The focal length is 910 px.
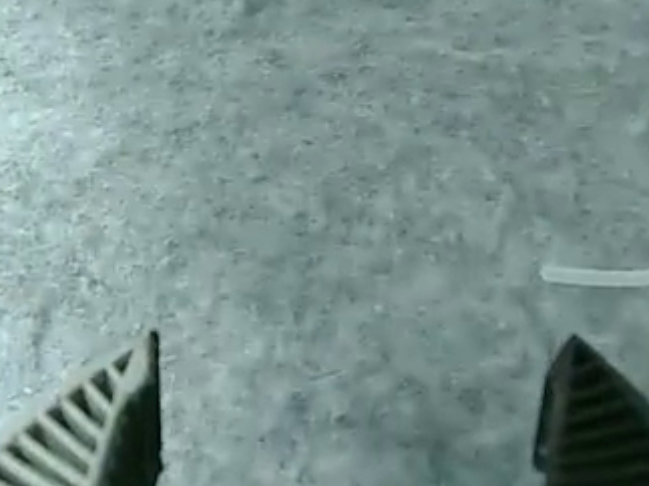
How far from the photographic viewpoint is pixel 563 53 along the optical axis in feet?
0.729

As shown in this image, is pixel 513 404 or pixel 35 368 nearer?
pixel 513 404

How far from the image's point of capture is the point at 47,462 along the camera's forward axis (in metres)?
0.090

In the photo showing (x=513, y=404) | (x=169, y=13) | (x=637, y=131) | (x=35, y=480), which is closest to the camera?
(x=35, y=480)

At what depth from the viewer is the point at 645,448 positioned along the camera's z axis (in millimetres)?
110

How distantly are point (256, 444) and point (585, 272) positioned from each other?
0.253ft

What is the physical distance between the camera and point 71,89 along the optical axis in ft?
0.826

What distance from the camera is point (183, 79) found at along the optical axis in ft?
0.801

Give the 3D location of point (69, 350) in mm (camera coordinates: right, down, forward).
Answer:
(-60, 25, 210)

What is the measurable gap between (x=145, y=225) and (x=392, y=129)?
0.065m

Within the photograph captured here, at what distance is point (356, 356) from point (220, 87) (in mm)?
87

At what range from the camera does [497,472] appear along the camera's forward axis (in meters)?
0.177

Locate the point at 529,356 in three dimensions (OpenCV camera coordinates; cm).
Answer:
(4.1, 2.3, 18.7)

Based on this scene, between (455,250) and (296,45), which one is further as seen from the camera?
(296,45)

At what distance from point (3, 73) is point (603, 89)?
0.167 metres

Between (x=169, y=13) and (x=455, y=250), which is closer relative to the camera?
(x=455, y=250)

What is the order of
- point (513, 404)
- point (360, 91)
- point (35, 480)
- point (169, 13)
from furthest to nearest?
point (169, 13) → point (360, 91) → point (513, 404) → point (35, 480)

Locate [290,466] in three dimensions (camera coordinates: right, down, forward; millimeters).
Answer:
(-7, 45, 186)

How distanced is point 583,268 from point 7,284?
0.448ft

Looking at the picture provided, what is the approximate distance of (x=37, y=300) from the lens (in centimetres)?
21.9

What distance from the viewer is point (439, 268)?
0.658 ft

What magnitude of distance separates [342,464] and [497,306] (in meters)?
0.046

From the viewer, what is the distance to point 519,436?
17.9 cm
